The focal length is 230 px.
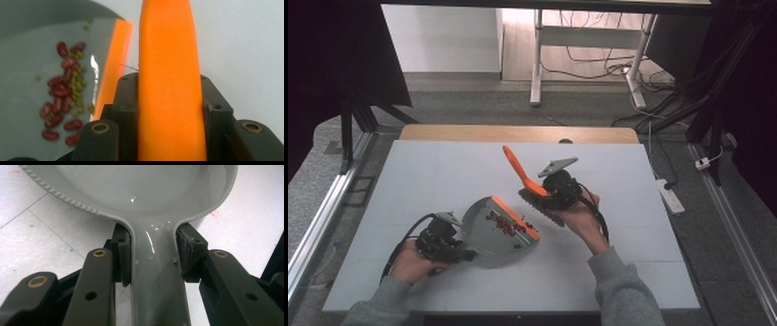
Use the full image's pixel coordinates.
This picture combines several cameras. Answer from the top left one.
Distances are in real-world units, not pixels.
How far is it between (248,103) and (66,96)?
0.511ft

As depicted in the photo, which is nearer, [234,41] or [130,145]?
[130,145]

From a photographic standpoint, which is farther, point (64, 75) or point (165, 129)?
point (64, 75)

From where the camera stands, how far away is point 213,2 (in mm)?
245

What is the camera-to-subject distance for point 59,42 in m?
0.218

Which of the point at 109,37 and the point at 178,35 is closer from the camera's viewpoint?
the point at 178,35

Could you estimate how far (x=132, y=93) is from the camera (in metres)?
0.089

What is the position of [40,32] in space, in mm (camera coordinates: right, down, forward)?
(-100, -48, 224)

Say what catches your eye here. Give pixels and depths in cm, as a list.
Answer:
- beans (62, 95): 19.0 cm

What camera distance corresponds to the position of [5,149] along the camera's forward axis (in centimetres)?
18.0

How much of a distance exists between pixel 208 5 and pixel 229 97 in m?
0.104

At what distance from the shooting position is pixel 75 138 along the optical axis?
18.3cm

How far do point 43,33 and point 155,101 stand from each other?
7.28 inches

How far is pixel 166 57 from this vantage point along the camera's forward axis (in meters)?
0.087

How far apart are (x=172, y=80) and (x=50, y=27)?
180 millimetres

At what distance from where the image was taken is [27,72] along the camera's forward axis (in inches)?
8.18

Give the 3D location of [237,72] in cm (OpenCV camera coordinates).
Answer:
(8.8, -0.7, 21.0)

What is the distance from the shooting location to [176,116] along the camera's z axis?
78 mm
